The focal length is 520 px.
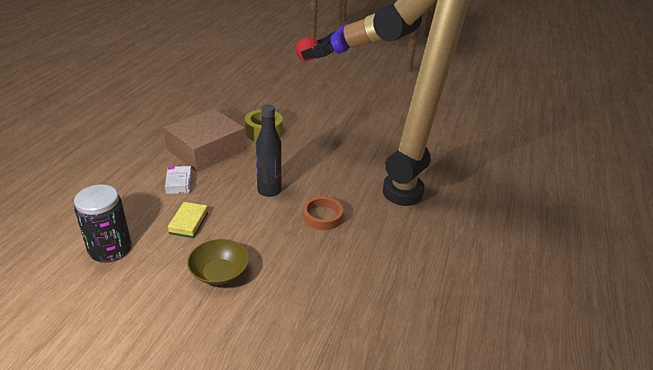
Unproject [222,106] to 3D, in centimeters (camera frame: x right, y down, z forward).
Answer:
(-32.5, -24.5, 163.1)

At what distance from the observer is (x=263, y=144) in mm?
1197

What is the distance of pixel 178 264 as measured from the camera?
1.09 m

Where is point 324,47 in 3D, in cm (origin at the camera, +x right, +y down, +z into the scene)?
(-0.4, -32.2, 121.7)

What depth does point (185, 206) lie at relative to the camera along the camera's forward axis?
3.934ft

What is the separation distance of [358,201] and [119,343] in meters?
0.62

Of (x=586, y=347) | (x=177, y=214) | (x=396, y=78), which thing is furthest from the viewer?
(x=396, y=78)

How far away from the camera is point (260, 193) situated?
50.61 inches

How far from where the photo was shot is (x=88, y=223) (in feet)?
3.31

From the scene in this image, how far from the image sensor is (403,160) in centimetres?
121.3

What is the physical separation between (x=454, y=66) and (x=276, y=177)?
103.4 centimetres

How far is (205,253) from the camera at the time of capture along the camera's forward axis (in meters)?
1.09

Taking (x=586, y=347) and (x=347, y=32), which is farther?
(x=347, y=32)

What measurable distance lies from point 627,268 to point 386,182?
568 mm

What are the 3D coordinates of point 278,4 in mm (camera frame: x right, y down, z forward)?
(-226, -848, 2444)

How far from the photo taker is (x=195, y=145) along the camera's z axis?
1.32 m

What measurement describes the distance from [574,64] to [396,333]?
5.126 ft

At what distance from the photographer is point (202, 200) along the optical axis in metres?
1.26

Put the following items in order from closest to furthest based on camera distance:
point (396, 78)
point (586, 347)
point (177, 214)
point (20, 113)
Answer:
point (586, 347) < point (177, 214) < point (20, 113) < point (396, 78)

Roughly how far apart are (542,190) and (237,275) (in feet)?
2.73

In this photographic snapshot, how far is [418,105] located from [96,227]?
2.317 ft

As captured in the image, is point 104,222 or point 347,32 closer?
point 104,222
